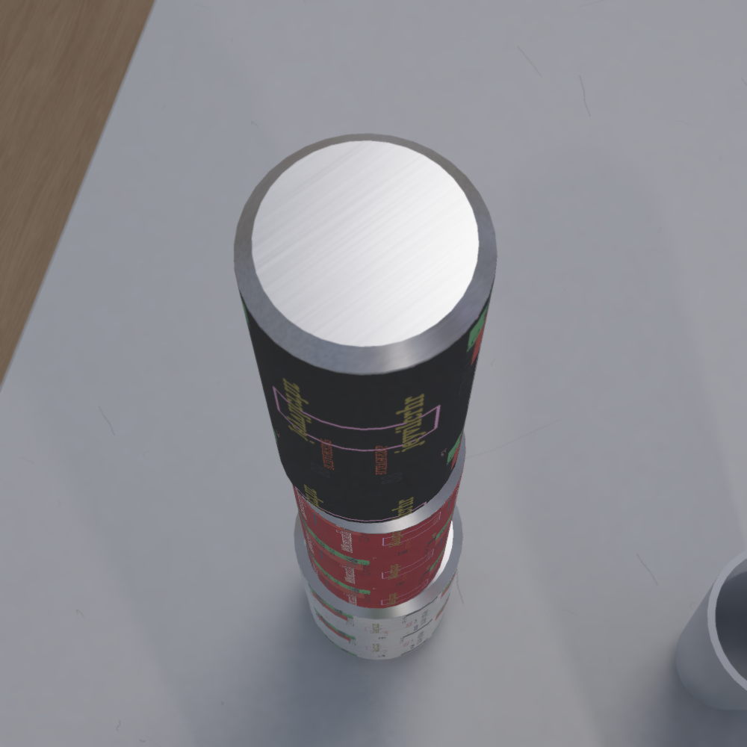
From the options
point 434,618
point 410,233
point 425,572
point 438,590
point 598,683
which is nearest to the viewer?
point 410,233

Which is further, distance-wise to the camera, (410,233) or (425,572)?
(425,572)

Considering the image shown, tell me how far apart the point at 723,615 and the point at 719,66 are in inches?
11.87

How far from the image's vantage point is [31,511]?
0.646m

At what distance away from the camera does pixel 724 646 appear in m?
0.620

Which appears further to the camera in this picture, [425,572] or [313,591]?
[313,591]

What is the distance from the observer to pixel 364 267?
0.263 m

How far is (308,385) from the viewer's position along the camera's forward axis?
0.275m

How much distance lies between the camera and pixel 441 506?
0.389 metres

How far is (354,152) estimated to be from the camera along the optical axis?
0.891 feet

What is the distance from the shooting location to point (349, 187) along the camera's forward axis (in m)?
0.269

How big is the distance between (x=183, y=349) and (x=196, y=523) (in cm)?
9.0

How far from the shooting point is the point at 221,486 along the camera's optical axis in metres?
0.650

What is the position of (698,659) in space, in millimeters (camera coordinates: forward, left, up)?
(559, -136, -120)

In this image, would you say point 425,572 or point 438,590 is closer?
point 425,572

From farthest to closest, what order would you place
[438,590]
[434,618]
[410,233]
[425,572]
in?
1. [434,618]
2. [438,590]
3. [425,572]
4. [410,233]

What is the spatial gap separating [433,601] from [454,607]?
114 mm

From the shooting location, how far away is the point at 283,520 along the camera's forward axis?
25.38 inches

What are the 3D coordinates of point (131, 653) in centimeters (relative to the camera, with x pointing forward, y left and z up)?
(62.3, 11.3, -13.1)

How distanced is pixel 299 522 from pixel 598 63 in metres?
0.345

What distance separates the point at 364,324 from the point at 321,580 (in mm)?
260

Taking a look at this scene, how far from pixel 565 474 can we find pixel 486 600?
0.241 feet

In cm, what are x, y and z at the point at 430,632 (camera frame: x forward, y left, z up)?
(60.5, -2.6, -11.7)
